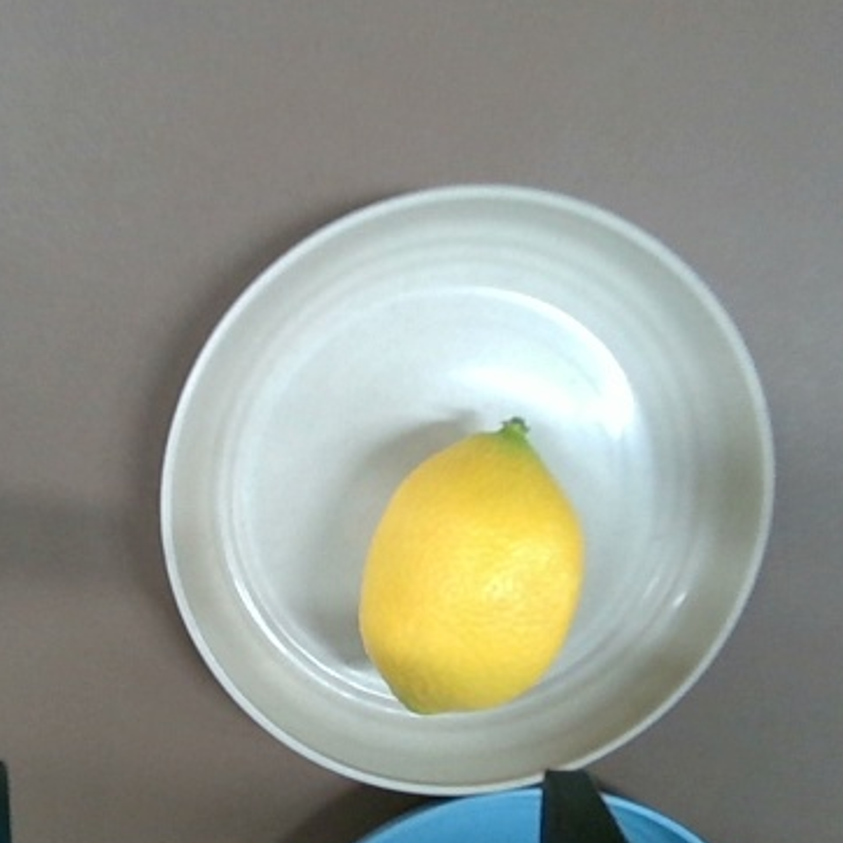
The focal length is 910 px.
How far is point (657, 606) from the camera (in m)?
0.31
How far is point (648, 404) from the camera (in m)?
0.30
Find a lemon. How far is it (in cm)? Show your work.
Pixel: (473, 571)
Edge pixels: (364, 638), (577, 517)
Apparent size = √((577 - 364)² + (638 - 517)²) = 245 px
Real size ≈ 7.2 cm
Distance = focal length × real size / apparent size = 910 × 7.2 / 245 = 26.7 cm
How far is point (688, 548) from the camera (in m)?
0.31
